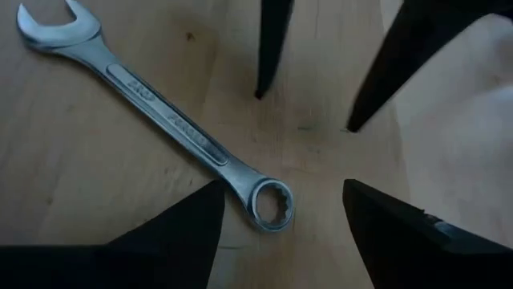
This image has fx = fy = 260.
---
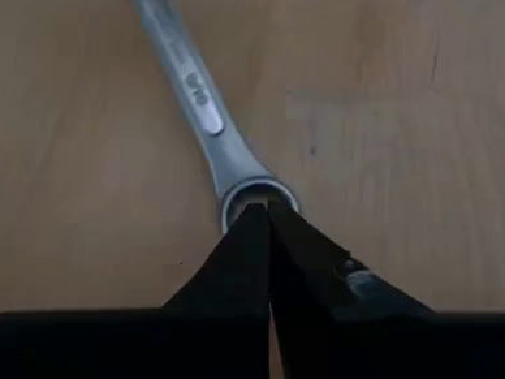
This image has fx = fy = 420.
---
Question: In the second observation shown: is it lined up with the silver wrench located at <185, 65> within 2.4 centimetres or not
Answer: no

